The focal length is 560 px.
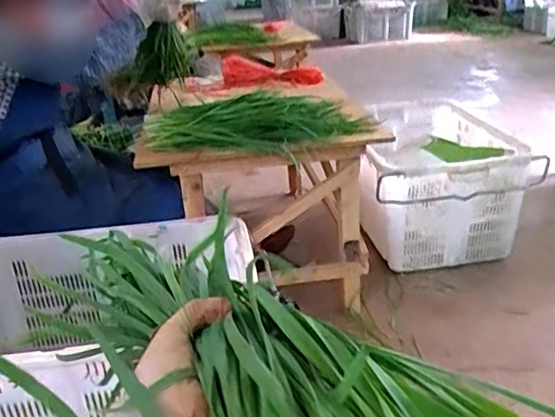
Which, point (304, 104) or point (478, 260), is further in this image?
point (478, 260)

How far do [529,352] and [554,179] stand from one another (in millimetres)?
1398

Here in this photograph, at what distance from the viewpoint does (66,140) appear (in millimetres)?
1430

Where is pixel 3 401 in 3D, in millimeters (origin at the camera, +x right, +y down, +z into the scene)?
(-448, 316, 919)

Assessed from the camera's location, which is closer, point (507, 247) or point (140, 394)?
point (140, 394)

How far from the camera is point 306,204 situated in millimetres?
1411

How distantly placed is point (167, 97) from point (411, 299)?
1.093 metres

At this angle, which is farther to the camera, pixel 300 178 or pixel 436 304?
pixel 300 178

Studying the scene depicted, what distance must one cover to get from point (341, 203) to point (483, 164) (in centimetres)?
47.4

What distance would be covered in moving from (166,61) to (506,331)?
132.3 cm

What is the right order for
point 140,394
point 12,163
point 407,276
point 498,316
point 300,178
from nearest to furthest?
point 140,394, point 12,163, point 498,316, point 407,276, point 300,178

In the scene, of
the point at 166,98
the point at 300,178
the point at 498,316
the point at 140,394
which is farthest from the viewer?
the point at 300,178

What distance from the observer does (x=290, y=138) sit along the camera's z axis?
1.379 metres

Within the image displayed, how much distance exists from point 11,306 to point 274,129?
0.724 m

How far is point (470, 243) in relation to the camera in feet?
5.960

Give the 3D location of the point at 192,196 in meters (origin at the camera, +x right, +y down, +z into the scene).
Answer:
(-0.218, -0.031, 1.442)

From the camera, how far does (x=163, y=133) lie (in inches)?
53.14

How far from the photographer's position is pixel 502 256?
1.855m

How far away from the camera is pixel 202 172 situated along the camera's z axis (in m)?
1.362

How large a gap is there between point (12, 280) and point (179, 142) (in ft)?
1.572

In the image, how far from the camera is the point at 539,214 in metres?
2.181

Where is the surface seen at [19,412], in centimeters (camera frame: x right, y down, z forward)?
(-43.3, 34.3, 94.5)

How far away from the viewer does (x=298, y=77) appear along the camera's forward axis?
6.983 feet
